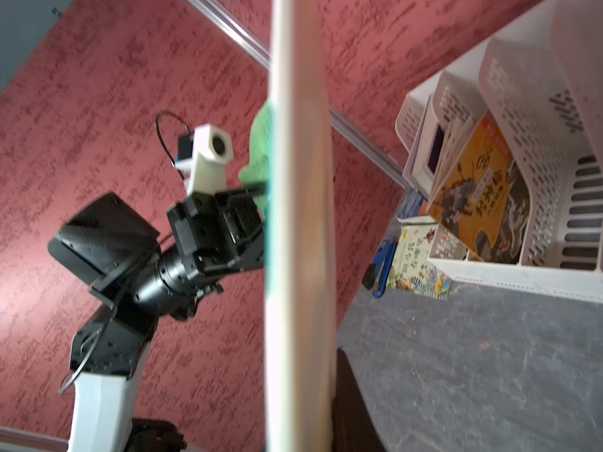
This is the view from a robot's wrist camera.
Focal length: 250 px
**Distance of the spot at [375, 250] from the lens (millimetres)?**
876mm

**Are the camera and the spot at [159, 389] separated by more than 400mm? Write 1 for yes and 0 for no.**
1

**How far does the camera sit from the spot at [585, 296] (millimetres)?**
324mm

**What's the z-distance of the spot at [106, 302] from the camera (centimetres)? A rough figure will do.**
26cm

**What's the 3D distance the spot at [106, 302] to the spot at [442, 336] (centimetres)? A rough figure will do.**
54cm

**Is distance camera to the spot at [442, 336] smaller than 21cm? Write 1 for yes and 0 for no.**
0

